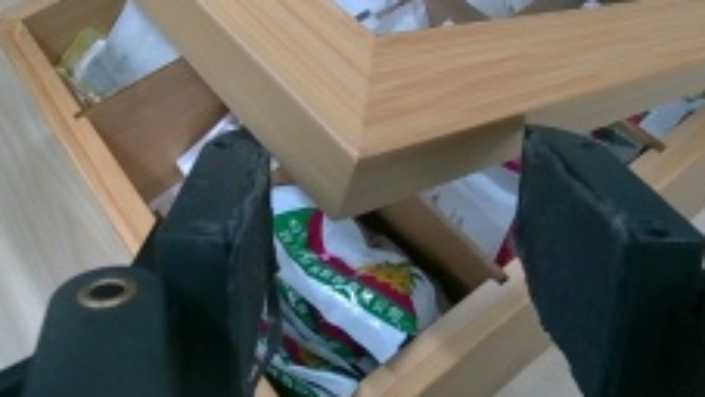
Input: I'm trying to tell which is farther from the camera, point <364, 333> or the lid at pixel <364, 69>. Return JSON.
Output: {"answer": "point <364, 333>"}
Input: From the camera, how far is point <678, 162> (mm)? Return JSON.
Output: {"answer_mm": 209}
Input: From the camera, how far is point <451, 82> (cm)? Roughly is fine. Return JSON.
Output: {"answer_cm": 10}
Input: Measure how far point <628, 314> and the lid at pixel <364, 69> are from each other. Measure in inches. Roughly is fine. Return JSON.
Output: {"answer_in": 2}
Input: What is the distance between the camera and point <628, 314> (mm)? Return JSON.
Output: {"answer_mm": 73}
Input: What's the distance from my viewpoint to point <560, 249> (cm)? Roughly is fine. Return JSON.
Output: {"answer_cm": 9}
